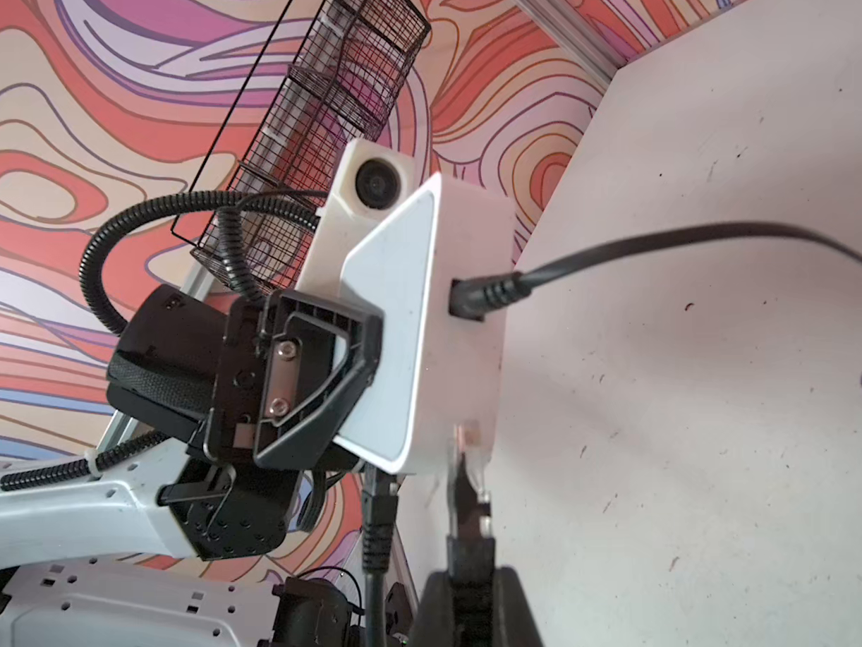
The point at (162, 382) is 30 cm above the work surface.
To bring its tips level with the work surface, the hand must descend 21 cm.
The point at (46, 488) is 33 cm above the work surface.
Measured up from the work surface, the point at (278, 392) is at 25 cm.
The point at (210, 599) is 21 cm above the work surface.
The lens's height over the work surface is 27 cm.
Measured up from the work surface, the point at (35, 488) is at 34 cm.
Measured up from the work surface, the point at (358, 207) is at 26 cm.
